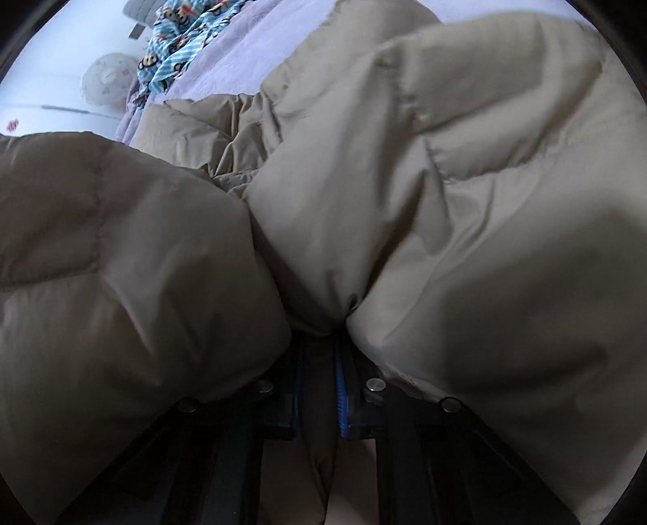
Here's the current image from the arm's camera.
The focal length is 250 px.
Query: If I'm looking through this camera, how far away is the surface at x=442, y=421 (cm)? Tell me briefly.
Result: The range from the camera to the surface at x=442, y=421 is 6.2 centimetres.
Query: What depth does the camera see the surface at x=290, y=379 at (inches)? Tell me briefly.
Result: The camera is separated from the surface at x=290, y=379 by 3.3 inches.
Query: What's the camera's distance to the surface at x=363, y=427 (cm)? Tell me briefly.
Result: From the lens, the surface at x=363, y=427 is about 6.6 centimetres away.
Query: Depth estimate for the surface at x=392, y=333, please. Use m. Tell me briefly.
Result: From the lens, the surface at x=392, y=333 is about 0.086 metres away.
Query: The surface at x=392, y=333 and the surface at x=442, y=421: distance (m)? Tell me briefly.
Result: Between the surface at x=392, y=333 and the surface at x=442, y=421, the distance is 0.037 metres.
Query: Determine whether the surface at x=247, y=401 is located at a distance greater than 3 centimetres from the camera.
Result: yep
